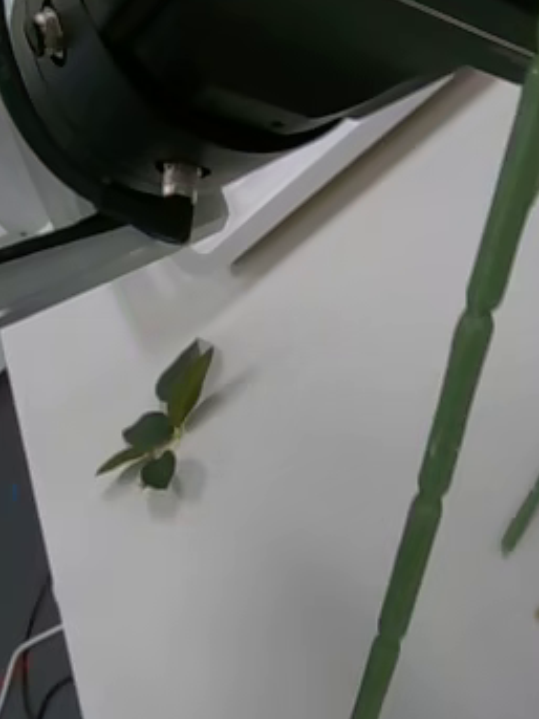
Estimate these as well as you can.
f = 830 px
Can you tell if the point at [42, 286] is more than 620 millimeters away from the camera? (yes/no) no
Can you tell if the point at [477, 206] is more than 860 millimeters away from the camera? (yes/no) no
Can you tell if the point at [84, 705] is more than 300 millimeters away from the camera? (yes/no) yes
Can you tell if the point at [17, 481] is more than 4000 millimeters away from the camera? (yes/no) no
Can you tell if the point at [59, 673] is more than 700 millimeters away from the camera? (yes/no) yes
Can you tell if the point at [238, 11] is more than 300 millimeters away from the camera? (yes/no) no
